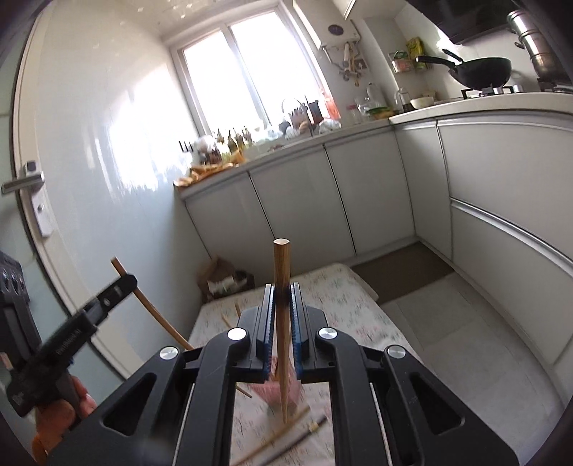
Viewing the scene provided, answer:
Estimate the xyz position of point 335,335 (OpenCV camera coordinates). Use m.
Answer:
(0.020, 0.037, 0.076)

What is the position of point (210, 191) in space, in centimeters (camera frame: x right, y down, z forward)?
(-38.7, -24.4, 110.8)

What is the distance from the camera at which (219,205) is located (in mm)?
1134

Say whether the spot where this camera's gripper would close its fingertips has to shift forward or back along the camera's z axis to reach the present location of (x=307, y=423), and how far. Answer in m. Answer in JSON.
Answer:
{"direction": "forward", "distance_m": 0.182}

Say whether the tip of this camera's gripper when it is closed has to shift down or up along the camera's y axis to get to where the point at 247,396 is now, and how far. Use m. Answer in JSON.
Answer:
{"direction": "down", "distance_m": 0.332}

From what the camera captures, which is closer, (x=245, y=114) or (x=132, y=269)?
(x=132, y=269)

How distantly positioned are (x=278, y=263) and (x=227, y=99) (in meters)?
1.864

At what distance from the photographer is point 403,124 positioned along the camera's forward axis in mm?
844

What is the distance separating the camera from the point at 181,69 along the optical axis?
1379 mm

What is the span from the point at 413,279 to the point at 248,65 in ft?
6.372

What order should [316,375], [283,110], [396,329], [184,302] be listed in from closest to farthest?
[316,375], [396,329], [184,302], [283,110]

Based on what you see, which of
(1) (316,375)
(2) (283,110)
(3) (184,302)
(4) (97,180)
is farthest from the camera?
(2) (283,110)

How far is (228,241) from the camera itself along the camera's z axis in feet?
3.952

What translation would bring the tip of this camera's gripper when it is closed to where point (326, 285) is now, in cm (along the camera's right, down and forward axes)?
(14.0, 12.2, 58.2)

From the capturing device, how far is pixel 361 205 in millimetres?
1122

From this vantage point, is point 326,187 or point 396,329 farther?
point 326,187

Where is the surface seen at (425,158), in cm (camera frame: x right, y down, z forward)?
(63.4, -34.9, 78.7)

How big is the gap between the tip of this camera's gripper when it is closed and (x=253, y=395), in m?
0.437

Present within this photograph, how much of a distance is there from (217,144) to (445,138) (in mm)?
1523

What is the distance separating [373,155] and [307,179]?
14.79 inches

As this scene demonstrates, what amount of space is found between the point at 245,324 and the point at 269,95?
183.5 centimetres

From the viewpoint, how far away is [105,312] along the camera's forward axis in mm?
122

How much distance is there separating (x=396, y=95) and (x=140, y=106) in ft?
4.985

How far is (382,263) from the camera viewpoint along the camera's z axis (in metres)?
1.196

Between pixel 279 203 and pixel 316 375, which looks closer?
pixel 316 375

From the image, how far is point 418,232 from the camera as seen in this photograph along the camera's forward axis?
112.4cm

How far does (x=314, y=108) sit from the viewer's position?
4.641 feet
